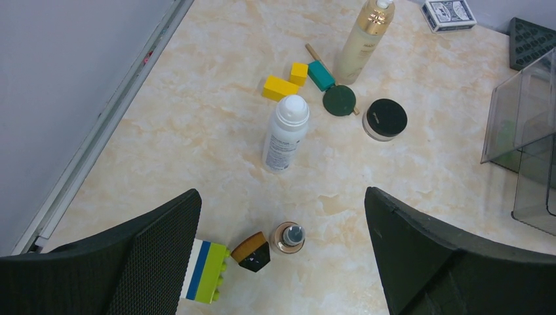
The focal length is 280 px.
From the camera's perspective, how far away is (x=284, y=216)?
0.386m

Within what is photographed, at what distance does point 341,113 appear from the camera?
448mm

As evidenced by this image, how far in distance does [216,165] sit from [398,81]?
0.342 m

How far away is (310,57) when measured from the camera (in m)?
0.487

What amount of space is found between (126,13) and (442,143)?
543 mm

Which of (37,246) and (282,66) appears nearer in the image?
(37,246)

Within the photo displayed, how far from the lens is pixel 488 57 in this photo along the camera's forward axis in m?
0.543

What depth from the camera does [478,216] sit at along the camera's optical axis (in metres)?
0.422

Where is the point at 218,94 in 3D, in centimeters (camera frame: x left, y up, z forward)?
(9.9, 9.8, 43.9)

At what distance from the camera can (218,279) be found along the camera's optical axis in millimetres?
322

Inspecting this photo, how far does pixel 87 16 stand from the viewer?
36.7 centimetres

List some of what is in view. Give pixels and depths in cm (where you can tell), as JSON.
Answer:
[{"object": "teal block", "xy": [320, 74], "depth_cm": 46.1}, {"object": "gold-capped clear bottle", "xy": [366, 41]}, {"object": "black round compact", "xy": [385, 119], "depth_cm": 42.9}, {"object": "small tan bottle", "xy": [288, 237], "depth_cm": 28.5}, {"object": "white bottle", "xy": [284, 133], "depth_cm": 28.8}, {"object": "dark green disc", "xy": [340, 100], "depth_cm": 45.2}]

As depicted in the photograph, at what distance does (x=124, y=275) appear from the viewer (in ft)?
0.254

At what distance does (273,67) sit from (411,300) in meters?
0.428

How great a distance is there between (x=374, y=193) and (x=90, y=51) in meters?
0.435

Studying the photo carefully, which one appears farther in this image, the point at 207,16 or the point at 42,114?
the point at 207,16

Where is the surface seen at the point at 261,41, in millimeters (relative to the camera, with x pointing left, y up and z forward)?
(36, 200, 486)

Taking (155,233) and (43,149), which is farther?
(43,149)
